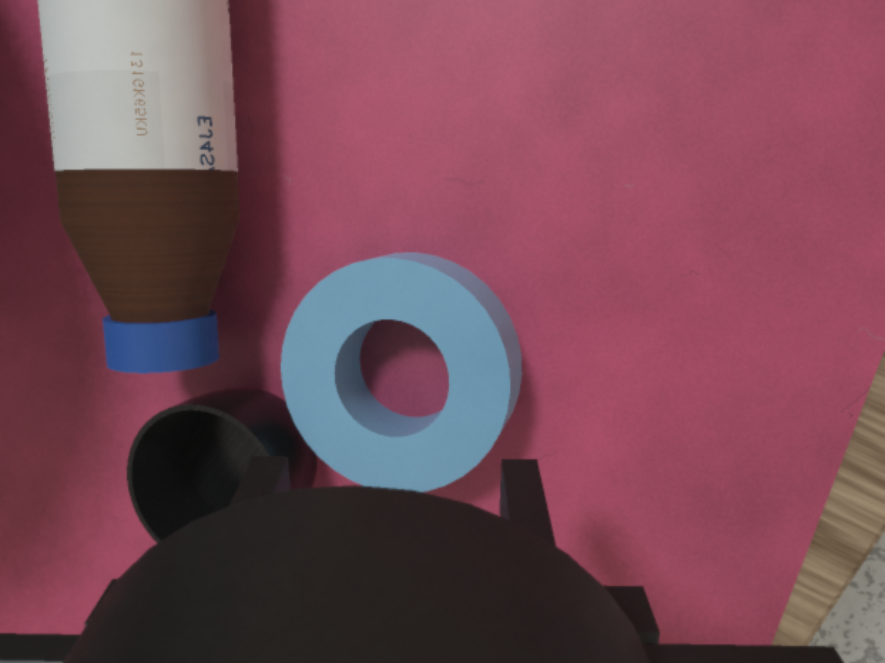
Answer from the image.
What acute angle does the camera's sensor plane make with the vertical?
72°
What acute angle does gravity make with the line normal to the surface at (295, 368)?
0°
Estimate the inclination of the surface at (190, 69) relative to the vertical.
25°
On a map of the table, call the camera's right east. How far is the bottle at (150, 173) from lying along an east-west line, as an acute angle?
90°
